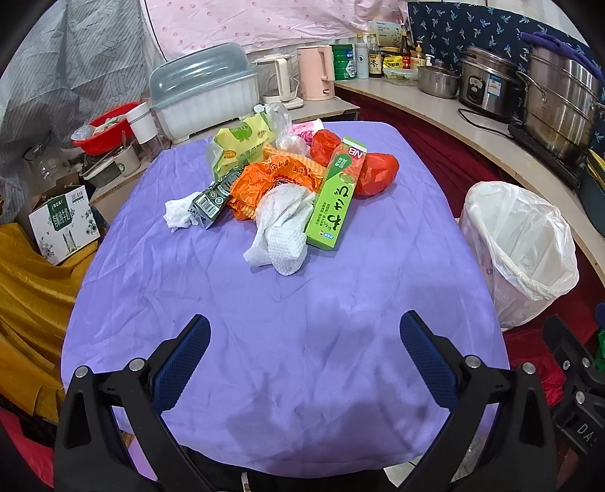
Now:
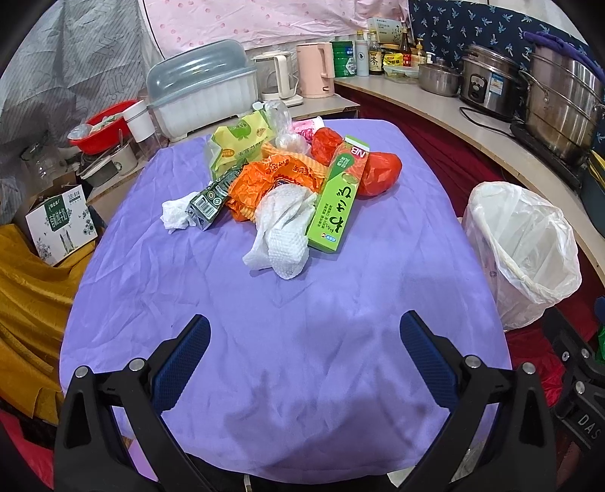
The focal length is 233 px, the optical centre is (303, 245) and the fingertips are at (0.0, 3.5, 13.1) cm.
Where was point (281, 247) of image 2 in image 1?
[280, 244]
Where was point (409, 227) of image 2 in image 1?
[406, 226]
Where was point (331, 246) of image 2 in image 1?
[329, 243]
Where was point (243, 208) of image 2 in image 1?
[244, 207]
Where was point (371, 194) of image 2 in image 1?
[368, 194]
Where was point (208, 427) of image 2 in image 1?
[209, 420]
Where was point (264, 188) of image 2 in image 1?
[264, 187]
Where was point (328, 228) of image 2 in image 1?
[326, 225]
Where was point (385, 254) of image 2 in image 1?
[382, 252]
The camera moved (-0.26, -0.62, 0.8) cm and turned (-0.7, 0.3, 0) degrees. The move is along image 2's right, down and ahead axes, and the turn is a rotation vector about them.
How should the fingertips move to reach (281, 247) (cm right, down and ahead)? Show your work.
Match in image 1: (280, 244)
Lens distortion: small
Corrected for the turn = (280, 244) rotated by (0.7, -0.3, 0) degrees = (279, 241)
Disparity in y = 241 − 247 = -6 px, too small to triangulate
Estimated depth ≈ 24.7 cm
Right of the camera = (x − centre x) × depth / focal length = (281 − 303) × 24.7 / 233 = -2.3 cm
Down from the camera = (y − centre y) × depth / focal length = (247 − 245) × 24.7 / 233 = 0.2 cm
Offset = (right, down, depth) − fingertips = (-2.3, 0.2, 24.7) − (0.0, 3.5, 13.1) = (-2.3, -3.3, 11.6) cm
Between the fingers? no
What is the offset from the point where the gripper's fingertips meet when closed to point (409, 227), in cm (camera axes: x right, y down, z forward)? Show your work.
Match in image 1: (406, 226)
Lens distortion: small
Corrected for the turn = (406, 226) rotated by (0.7, -0.3, 0) degrees = (405, 223)
Disparity in x = 405 − 409 = -4 px, too small to triangulate
Estimated depth ≈ 30.3 cm
Right of the camera ≈ 14.9 cm
Down from the camera ≈ -2.5 cm
Offset = (right, down, depth) − fingertips = (14.9, -2.5, 30.3) − (0.0, 3.5, 13.1) = (14.9, -6.0, 17.2) cm
Between the fingers? no
